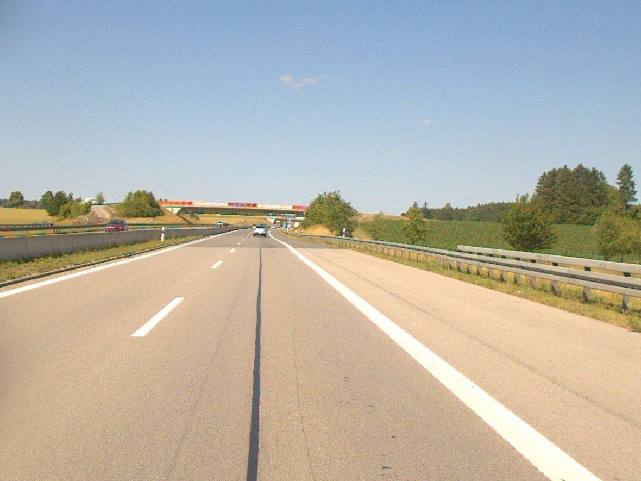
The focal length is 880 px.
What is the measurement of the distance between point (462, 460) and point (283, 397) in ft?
7.33

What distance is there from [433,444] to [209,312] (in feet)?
30.4

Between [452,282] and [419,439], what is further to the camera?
[452,282]

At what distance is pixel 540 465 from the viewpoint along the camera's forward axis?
19.8 feet

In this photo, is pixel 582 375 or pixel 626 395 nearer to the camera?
pixel 626 395

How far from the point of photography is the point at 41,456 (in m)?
5.64

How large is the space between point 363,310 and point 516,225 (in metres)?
65.0

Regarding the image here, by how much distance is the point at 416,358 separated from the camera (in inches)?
398

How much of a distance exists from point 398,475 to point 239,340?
617 centimetres

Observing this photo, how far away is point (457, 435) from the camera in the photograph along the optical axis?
6.50 metres

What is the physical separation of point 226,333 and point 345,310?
3.76 m

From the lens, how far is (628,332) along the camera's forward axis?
1300 centimetres

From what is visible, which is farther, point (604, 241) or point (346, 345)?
point (604, 241)

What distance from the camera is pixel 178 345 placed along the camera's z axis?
35.4 ft

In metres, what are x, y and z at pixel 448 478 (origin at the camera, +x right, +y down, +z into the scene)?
(0.77, 1.36, 5.35)

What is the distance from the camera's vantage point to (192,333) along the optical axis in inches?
471

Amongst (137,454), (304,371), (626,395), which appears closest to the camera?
(137,454)

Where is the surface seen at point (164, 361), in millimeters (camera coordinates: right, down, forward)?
(-1719, 1271, 9655)

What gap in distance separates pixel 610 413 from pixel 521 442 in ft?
4.47

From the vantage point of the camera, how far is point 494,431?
670 cm

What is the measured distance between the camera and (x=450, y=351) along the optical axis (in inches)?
418

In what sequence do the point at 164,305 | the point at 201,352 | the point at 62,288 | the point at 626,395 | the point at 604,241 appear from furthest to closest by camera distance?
the point at 604,241, the point at 62,288, the point at 164,305, the point at 201,352, the point at 626,395

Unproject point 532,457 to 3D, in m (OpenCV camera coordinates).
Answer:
(1.44, 1.41, 6.07)
